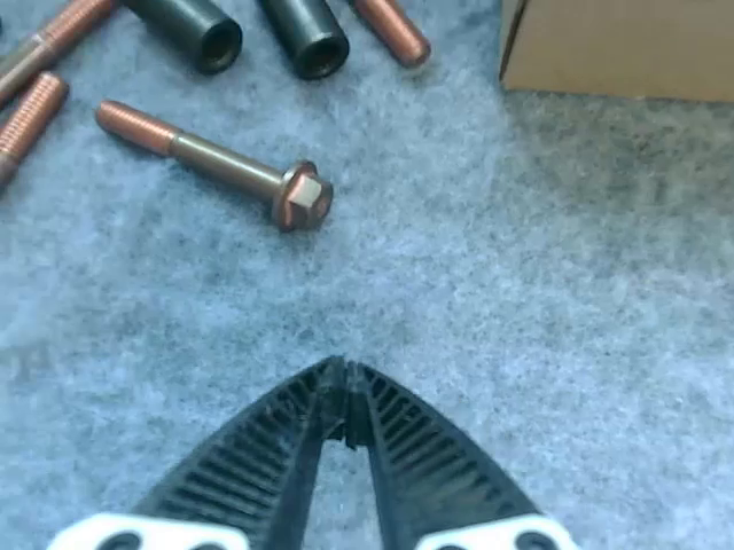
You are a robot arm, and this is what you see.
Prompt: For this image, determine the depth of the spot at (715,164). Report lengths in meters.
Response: Roughly 0.142 m

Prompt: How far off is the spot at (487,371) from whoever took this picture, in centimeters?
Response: Roughly 13.7 cm

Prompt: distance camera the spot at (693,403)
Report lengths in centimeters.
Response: Roughly 13.3 cm

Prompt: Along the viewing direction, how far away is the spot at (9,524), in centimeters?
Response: Roughly 14.0 cm

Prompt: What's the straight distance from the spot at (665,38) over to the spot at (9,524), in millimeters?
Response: Roughly 206 mm

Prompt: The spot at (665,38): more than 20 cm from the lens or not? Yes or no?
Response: No

